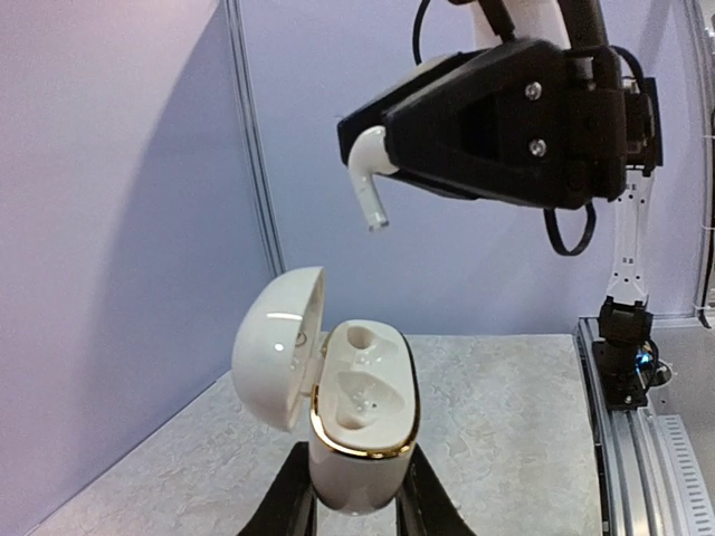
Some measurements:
Measure the straight-line distance from the case at pixel [360, 415] to the point at [549, 166].
a. 2 inches b. 4 inches
b. 4 inches

the case at pixel [360, 415] further from lens than the white earbud at pixel [368, 179]
a. No b. Yes
a. No

distance from camera to the point at [48, 394]?
a. 7 inches b. 11 inches c. 5 inches d. 17 inches
d. 17 inches

what is distance of the point at [132, 160] to the camera
a. 24 inches b. 11 inches
a. 24 inches

